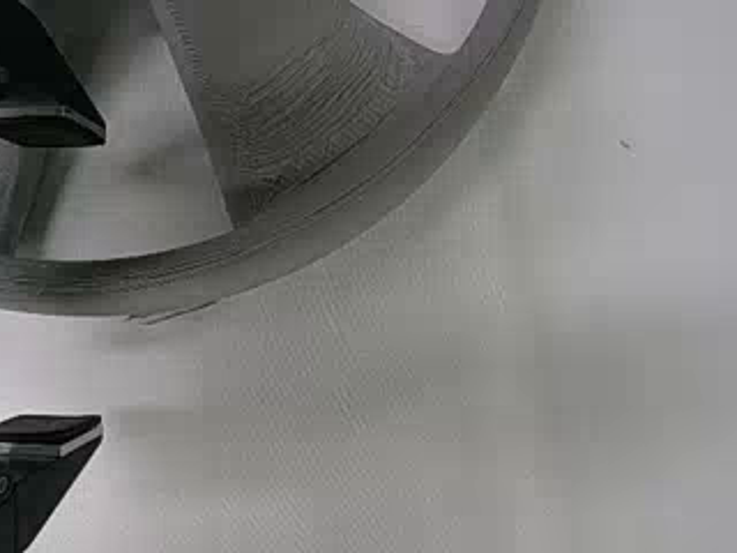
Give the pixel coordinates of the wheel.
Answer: column 330, row 220
